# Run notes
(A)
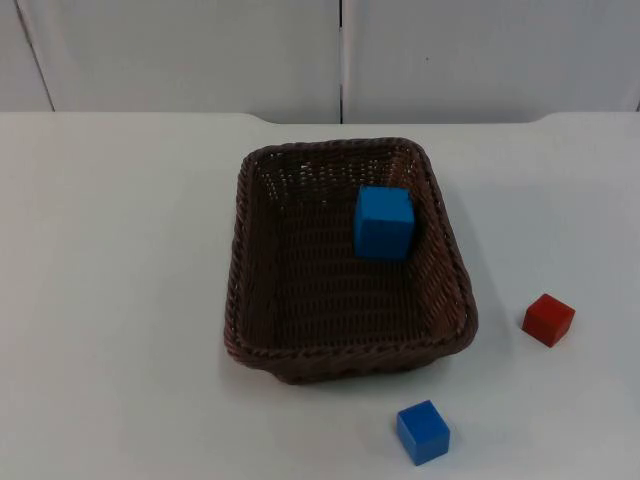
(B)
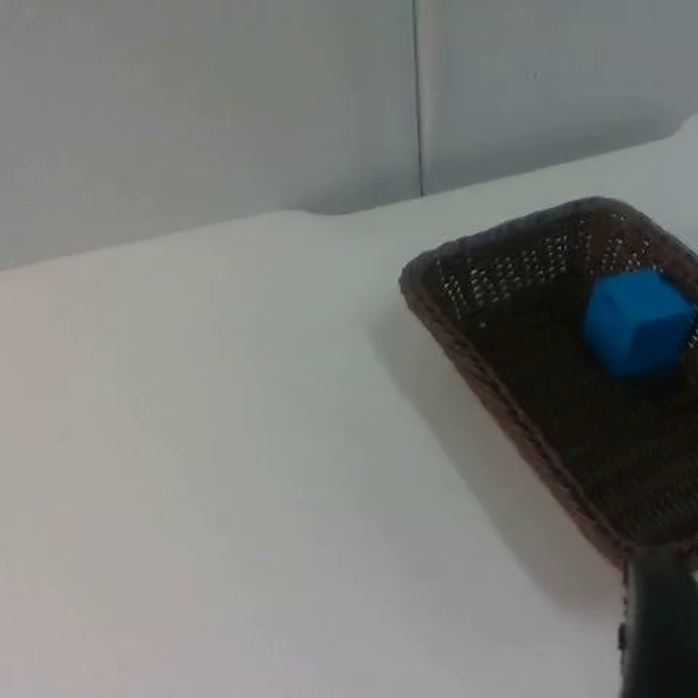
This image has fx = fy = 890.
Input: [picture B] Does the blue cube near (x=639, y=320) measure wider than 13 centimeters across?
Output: Nope.
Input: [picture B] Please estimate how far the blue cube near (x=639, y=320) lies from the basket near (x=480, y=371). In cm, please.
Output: Roughly 11.3 centimeters in a straight line.
